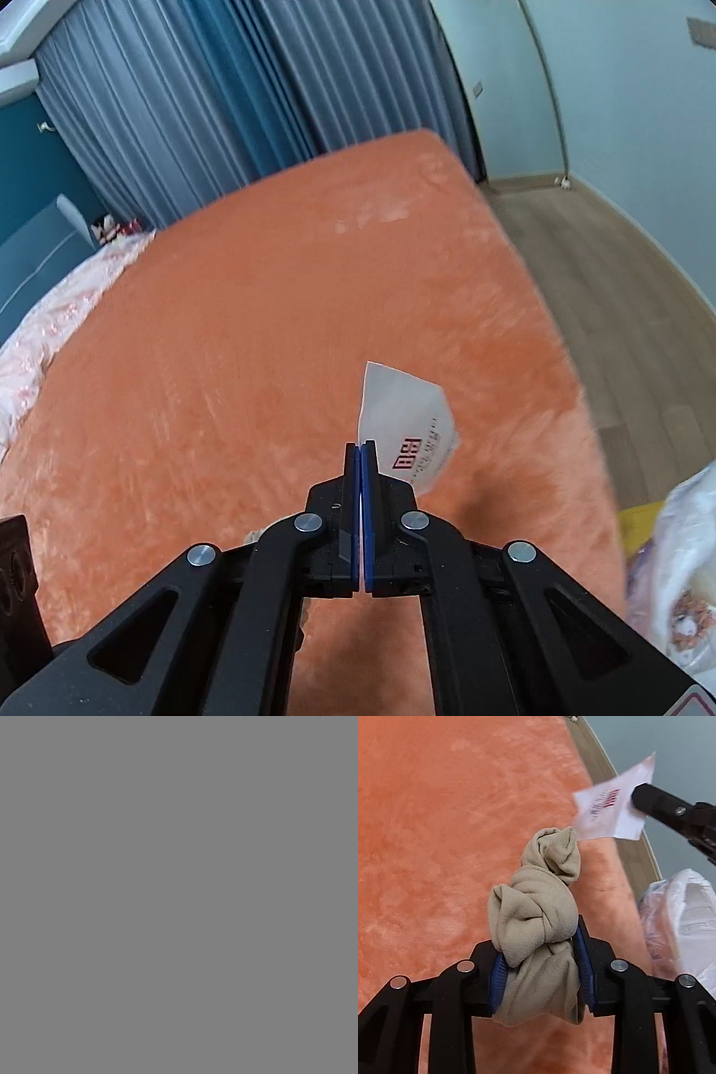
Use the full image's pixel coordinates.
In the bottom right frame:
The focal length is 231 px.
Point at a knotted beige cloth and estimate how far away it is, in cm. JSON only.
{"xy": [537, 903], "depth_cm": 10.2}
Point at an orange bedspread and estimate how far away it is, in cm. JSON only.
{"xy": [390, 806], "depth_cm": 20.2}
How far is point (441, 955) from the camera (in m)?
0.17
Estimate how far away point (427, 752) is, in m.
0.26
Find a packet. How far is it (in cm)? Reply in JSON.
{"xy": [606, 810], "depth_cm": 16.2}
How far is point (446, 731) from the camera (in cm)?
28.7
